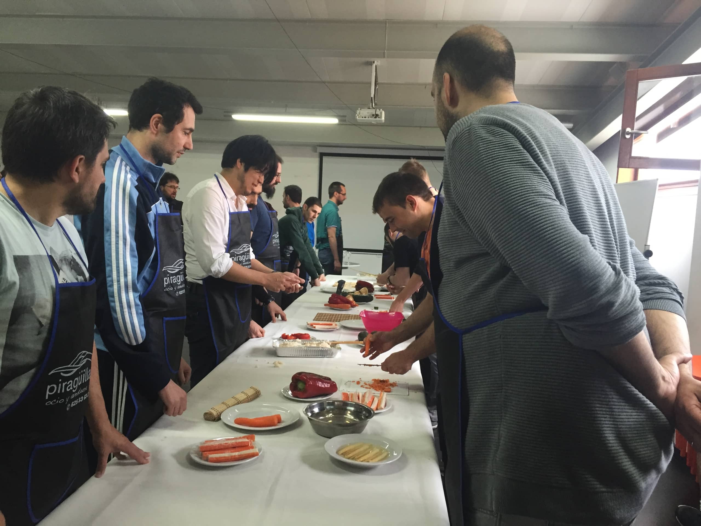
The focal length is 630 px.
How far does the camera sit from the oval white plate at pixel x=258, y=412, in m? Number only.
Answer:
1.87
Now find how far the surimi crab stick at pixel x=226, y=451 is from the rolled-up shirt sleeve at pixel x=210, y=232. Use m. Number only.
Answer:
1.52
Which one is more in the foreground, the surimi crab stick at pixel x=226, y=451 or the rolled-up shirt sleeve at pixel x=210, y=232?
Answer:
surimi crab stick
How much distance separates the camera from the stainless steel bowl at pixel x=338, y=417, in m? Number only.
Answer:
1.86
